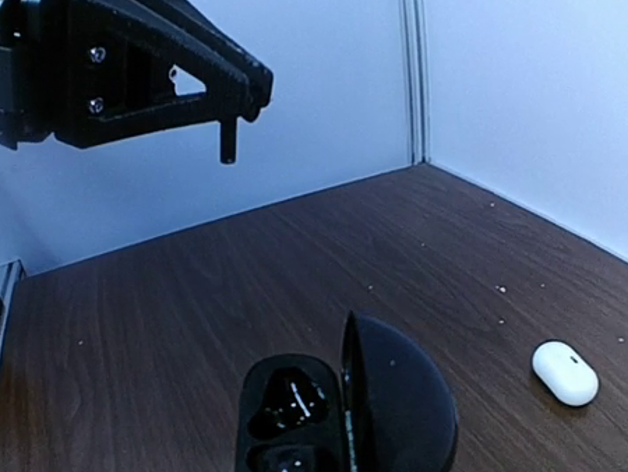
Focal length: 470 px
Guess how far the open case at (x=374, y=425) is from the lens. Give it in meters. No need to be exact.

0.07 meters.

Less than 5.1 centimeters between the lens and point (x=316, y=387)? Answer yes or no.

No.

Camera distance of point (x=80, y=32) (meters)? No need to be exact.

0.15 meters.

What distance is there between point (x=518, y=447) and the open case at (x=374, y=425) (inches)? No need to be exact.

12 inches.

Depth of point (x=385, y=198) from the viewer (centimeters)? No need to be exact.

70 centimeters.

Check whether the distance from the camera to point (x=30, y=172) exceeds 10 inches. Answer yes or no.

Yes.

